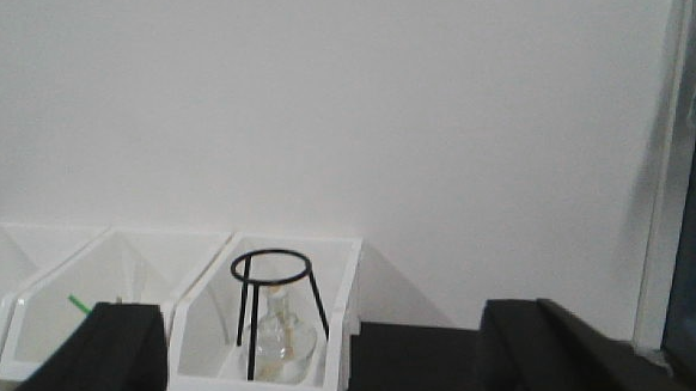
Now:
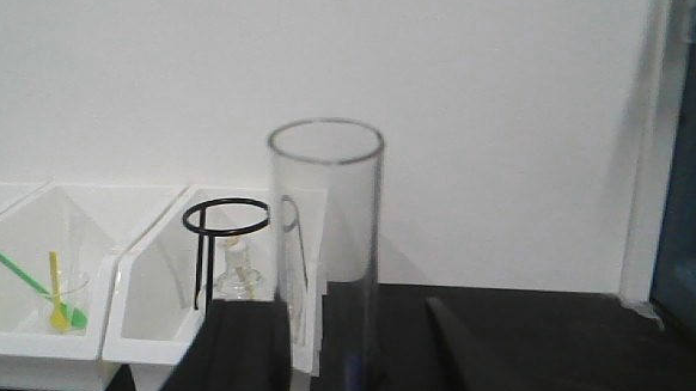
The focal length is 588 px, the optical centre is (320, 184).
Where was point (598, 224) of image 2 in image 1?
[612, 277]
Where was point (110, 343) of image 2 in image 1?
[170, 380]
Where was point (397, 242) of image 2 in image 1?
[423, 288]
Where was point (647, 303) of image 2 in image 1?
[658, 351]
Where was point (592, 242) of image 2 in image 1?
[607, 293]
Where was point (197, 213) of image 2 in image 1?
[243, 262]
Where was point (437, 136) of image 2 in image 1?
[460, 193]
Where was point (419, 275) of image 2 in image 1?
[443, 319]
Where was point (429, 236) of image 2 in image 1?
[453, 283]
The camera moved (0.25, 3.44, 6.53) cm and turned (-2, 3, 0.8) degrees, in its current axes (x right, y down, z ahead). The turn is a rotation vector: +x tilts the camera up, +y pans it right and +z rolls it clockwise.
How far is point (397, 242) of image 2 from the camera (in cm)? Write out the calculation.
Same point in image 1: (423, 288)
Lens distortion: small
Without the rotation = (423, 288) rotated by (2, -3, -0.8) degrees = (392, 265)
Parallax in y = 265 - 242 = 23 px
Pixels from centre = 265 - 184 = 81 px
Depth = (focal length × move down - pixels from centre × move ahead) / parallax = (588 × 3.44 - 81 × 6.53) / 23 = (2022.72 - 528.93) / 23 = 1493.79 / 23 = 64.9 cm
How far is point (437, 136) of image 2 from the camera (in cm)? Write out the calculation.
Same point in image 1: (460, 193)
Lens distortion: small
Without the rotation = (460, 193) rotated by (2, -3, -0.8) degrees = (428, 171)
Parallax in y = 171 - 136 = 35 px
Pixels from centre = 171 - 184 = -13 px
Depth = (focal length × move down - pixels from centre × move ahead) / parallax = (588 × 3.44 - (-13) × 6.53) / 35 = (2022.72 - (-84.89)) / 35 = 2107.61 / 35 = 60.2 cm
